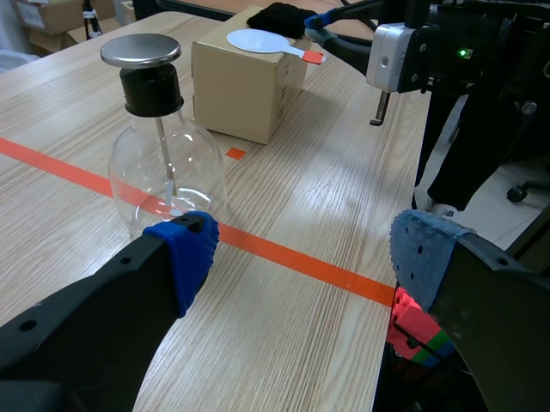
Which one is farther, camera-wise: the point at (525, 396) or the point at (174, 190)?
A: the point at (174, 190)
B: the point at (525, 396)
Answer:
A
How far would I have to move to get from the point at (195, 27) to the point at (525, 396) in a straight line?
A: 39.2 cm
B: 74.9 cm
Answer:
B
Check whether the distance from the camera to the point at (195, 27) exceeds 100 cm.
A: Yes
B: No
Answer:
B
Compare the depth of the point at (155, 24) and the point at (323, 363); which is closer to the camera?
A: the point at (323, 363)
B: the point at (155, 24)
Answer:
A
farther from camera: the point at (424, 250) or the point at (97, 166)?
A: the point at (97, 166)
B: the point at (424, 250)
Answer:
A
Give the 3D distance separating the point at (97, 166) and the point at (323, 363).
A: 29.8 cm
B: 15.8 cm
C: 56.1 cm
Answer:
A
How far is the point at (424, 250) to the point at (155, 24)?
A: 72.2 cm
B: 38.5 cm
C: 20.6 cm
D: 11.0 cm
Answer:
A
